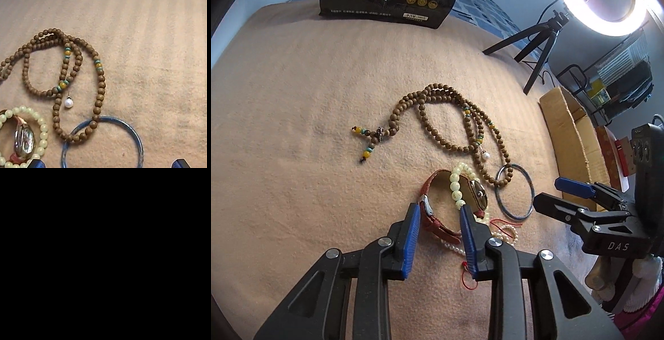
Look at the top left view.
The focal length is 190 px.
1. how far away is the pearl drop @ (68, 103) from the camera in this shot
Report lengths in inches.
It's 7 inches away.
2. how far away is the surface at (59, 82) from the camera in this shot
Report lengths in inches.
It's 8 inches away.
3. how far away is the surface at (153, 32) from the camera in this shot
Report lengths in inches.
It's 8 inches away.
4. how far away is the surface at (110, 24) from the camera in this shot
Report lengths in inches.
It's 9 inches away.
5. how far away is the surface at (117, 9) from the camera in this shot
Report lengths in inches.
It's 9 inches away.
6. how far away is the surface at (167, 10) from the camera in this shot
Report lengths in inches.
It's 8 inches away.
